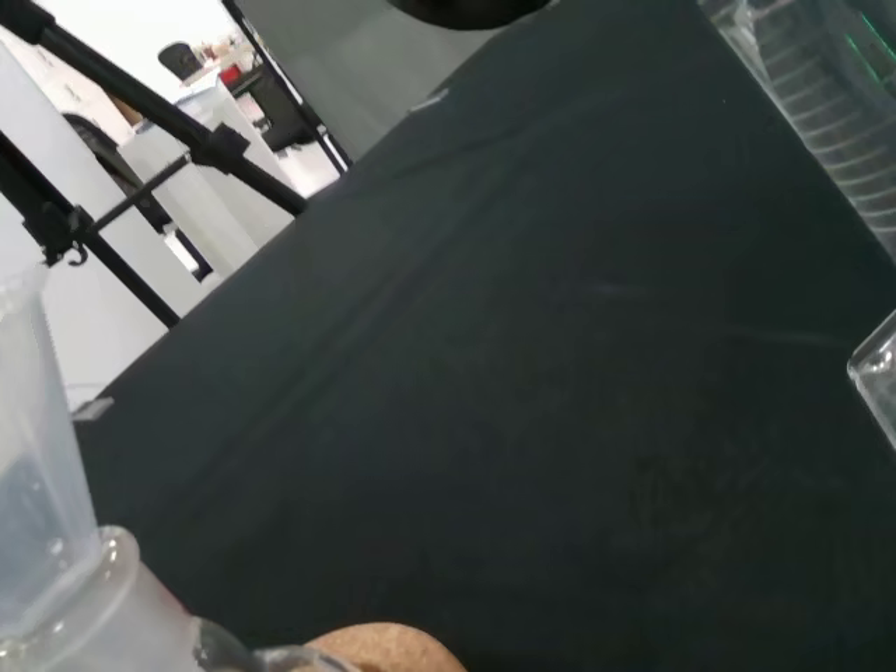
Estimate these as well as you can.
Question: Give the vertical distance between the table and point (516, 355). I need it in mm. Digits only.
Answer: 0

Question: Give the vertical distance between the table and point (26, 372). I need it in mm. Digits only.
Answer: 123

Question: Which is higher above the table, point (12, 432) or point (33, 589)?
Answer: point (12, 432)

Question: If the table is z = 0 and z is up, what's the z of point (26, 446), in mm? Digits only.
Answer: 115

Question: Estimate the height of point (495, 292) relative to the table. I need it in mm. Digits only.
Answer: 0

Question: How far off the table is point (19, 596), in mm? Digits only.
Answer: 98

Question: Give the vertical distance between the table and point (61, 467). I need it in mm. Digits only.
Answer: 109

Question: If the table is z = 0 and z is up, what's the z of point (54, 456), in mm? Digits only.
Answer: 111

